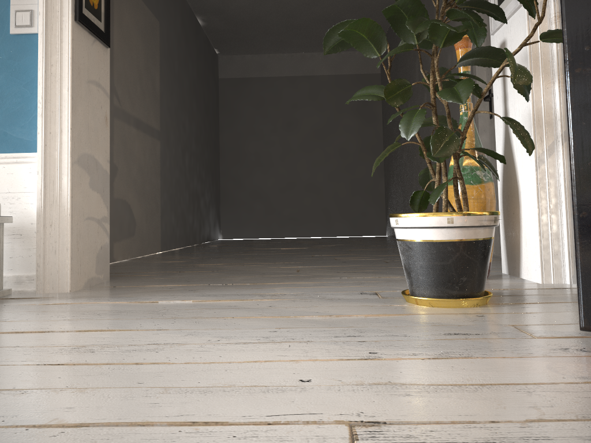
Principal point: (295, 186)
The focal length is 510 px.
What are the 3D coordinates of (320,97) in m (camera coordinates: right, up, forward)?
(0.40, 1.45, 8.27)

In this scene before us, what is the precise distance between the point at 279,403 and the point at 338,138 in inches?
297

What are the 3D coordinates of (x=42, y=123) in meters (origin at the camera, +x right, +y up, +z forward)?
(-1.07, 0.27, 2.17)

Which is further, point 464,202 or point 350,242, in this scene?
point 350,242

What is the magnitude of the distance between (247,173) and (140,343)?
7053 millimetres

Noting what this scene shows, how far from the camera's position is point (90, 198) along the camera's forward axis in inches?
93.1

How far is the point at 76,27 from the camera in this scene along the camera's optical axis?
2.26 metres

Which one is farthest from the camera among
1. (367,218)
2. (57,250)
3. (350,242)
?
(367,218)

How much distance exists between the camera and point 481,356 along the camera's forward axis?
1.02m

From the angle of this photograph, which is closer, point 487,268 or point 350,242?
point 487,268

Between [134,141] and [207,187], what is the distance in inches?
118

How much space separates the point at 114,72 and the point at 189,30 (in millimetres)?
2695

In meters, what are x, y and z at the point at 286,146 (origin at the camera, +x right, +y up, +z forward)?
(-0.14, 0.65, 8.24)

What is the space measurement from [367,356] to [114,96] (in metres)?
3.35

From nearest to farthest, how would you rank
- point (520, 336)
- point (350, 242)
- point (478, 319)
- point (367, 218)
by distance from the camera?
1. point (520, 336)
2. point (478, 319)
3. point (350, 242)
4. point (367, 218)

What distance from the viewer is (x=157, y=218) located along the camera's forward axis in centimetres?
485

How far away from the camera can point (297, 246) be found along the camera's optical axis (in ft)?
18.0

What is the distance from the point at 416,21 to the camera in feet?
5.33

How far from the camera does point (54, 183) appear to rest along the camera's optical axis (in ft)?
7.11

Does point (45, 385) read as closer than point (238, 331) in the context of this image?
Yes

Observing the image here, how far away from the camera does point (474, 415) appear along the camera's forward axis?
72cm

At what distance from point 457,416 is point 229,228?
7.58 meters

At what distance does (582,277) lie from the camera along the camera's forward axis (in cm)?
118
